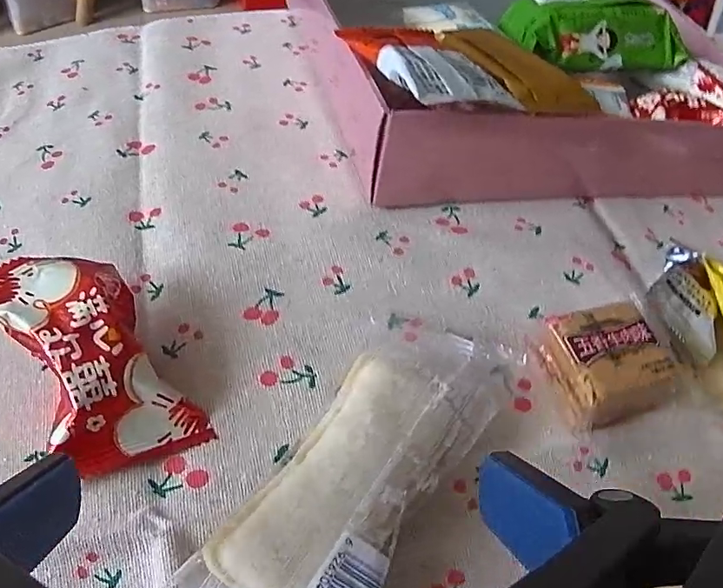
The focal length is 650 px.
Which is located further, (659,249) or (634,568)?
(659,249)

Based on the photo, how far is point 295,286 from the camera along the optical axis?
0.740 ft

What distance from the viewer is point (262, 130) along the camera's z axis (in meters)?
0.28

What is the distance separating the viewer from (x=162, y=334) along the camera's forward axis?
206mm

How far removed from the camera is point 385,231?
246 millimetres

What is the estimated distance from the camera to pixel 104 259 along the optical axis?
22.3cm

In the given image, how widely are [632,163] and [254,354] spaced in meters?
0.19

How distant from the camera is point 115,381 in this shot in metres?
0.17

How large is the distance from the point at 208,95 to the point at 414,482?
21.5 cm

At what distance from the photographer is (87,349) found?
170 millimetres

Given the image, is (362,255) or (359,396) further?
(362,255)

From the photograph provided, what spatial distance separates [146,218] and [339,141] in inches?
3.66

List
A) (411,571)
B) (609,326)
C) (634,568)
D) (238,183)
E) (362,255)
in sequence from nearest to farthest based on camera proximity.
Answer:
(634,568) < (411,571) < (609,326) < (362,255) < (238,183)

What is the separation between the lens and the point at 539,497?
11.1 cm

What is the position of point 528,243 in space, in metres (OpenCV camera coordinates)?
(0.066, -0.020, 0.249)

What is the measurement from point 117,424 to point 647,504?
14.1 cm

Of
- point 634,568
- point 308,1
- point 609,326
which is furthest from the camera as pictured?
point 308,1

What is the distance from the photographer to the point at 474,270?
238 mm

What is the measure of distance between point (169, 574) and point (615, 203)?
240 mm

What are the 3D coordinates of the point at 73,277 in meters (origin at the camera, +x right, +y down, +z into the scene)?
(-0.088, -0.006, 0.186)

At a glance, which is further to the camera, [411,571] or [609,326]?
[609,326]

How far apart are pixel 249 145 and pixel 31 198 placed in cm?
9.6

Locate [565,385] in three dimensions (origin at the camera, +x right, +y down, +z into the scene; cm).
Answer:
(6.5, 2.8, 19.7)
